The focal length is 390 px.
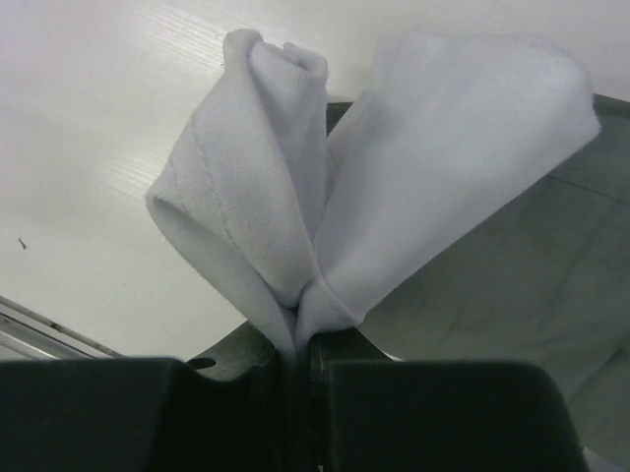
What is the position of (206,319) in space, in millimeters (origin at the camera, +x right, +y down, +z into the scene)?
(-106, 77, 373)

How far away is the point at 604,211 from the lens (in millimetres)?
220

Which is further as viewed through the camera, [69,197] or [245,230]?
[69,197]

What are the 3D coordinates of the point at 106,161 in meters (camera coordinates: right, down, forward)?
(-0.190, -0.070, 0.350)

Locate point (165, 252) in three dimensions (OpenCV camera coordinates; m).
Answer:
(-0.141, 0.012, 0.362)

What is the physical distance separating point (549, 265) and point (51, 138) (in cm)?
41.6

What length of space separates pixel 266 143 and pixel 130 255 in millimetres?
320

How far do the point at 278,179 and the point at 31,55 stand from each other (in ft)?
1.208

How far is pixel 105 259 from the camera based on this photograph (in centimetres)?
37.6

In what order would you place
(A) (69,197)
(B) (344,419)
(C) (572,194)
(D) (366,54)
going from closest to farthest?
(B) (344,419), (C) (572,194), (D) (366,54), (A) (69,197)

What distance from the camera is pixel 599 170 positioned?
0.217m

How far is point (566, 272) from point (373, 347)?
0.200 metres

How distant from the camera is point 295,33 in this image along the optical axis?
0.295 meters

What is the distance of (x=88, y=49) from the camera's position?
1.072ft

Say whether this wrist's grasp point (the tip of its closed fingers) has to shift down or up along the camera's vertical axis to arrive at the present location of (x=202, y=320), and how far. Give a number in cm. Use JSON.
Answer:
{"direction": "down", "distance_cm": 5.9}

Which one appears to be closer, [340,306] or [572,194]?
[340,306]

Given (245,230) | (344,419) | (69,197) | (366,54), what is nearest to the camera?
(344,419)

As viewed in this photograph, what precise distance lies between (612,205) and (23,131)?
0.469m

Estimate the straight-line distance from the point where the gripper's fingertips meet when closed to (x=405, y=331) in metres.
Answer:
0.137

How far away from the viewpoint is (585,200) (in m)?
0.221

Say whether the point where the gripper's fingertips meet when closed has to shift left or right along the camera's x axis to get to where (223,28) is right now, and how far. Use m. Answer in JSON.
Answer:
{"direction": "left", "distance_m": 0.068}

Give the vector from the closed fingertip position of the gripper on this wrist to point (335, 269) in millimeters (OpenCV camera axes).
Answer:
(10, -11, -43)

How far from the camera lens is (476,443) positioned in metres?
0.029

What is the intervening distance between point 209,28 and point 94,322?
30.6 cm

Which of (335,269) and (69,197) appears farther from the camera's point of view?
(69,197)

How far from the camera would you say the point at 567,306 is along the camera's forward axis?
232 mm

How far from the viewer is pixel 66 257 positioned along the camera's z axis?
0.384 m
